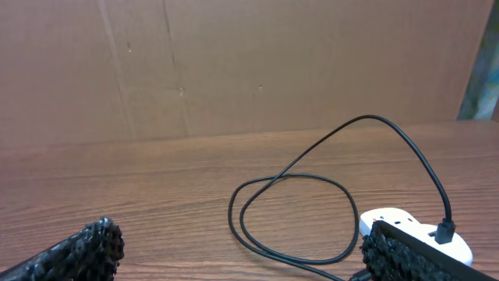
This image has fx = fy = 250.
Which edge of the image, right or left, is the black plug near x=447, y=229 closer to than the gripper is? right
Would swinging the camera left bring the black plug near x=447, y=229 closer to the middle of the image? no
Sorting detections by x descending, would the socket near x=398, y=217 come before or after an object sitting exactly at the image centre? before
